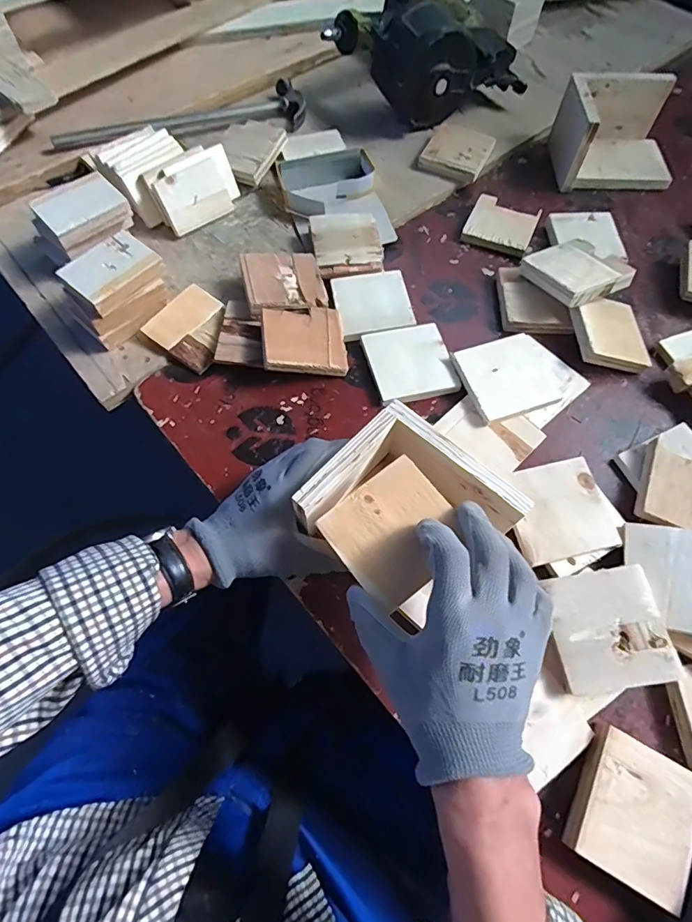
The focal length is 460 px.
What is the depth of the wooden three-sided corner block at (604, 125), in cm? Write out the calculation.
Edges: (549, 152), (661, 152)
True span ≈ 15.9 cm
Span in pixels = 661 - 549 = 112 px
Distance from the camera = focal length · true span / span in pixels = 460 · 15.9 / 112 = 65.3 cm
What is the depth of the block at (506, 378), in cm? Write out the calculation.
Edges: (466, 392), (551, 366)
True span ≈ 9.6 cm
Span in pixels = √((551 - 466)² + (392 - 366)²) = 89 px
Distance from the camera = focal length · true span / span in pixels = 460 · 9.6 / 89 = 49.6 cm
